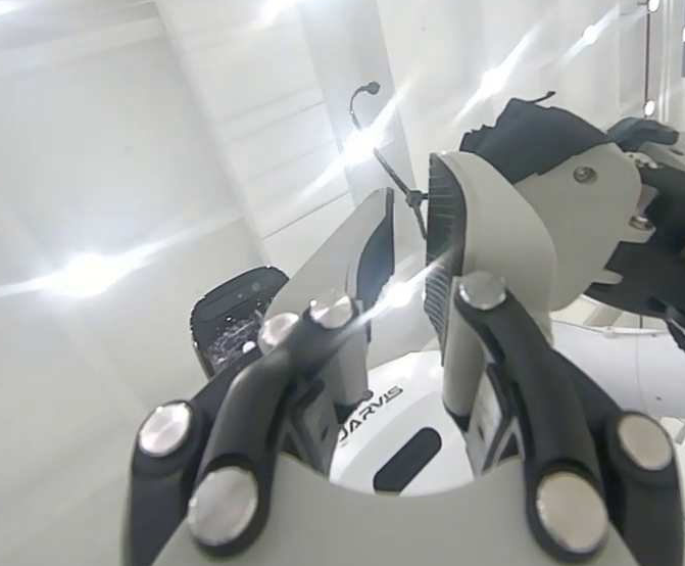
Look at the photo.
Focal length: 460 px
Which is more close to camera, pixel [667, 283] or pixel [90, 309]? pixel [667, 283]
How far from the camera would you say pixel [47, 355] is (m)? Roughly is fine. 2.9
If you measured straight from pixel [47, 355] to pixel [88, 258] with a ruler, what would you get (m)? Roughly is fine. 0.6
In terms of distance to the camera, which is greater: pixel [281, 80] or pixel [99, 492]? pixel [99, 492]
